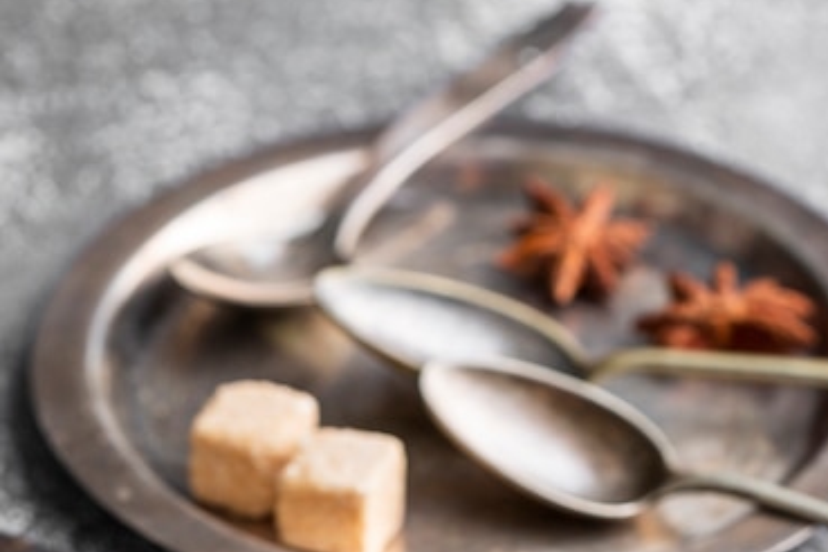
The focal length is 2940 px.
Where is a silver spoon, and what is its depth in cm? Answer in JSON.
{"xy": [378, 178], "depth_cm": 69.6}
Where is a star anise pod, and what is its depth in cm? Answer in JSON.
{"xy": [732, 315], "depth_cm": 65.7}
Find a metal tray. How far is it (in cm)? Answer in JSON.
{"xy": [456, 510], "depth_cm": 60.7}
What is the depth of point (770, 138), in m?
0.757
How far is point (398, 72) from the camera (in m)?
0.782
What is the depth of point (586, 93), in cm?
77.7
